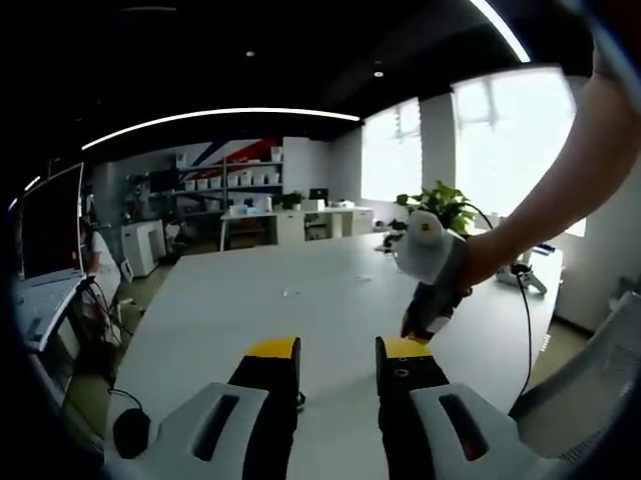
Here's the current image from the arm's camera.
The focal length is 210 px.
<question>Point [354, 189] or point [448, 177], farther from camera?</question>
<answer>point [354, 189]</answer>
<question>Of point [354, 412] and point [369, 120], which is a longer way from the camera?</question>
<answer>point [369, 120]</answer>
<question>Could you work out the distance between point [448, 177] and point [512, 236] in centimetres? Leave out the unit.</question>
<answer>295.1</answer>
